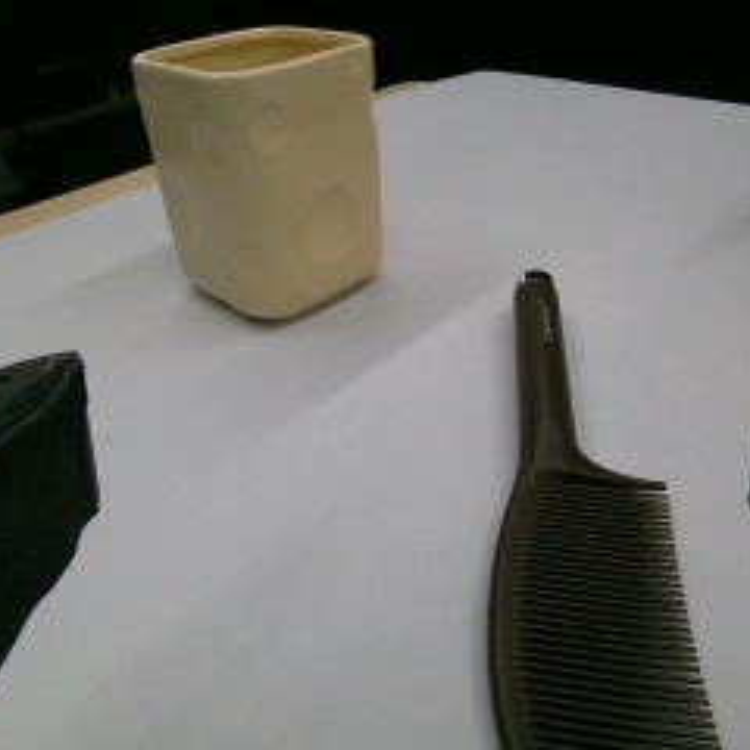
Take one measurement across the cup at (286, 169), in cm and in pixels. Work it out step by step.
Real size ≈ 9.5 cm
Edge pixels: (164, 193), (376, 153)
Size in the image = √((376 - 164)² + (193 - 153)²) = 216 px
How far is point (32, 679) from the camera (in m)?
0.174
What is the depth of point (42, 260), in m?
0.382
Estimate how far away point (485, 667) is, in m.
0.171
